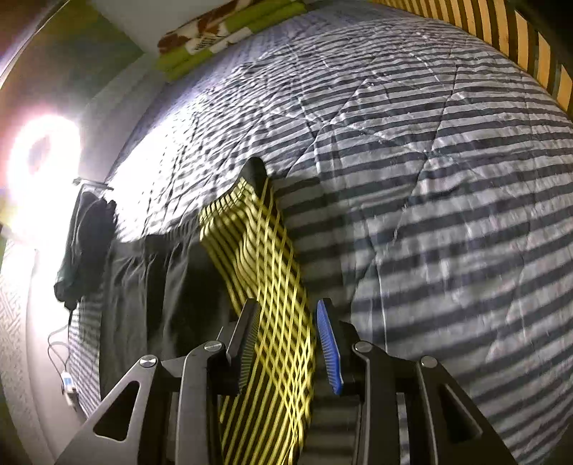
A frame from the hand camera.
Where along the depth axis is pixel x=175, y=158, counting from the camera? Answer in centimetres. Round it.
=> around 34 cm
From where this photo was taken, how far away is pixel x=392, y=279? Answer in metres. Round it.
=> around 0.13 m
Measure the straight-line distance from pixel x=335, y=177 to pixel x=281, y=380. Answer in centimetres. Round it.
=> around 16 cm
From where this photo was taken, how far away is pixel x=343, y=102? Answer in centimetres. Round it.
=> around 20 cm
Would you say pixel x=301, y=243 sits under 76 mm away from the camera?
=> no
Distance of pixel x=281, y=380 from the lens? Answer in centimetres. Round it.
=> around 13 cm
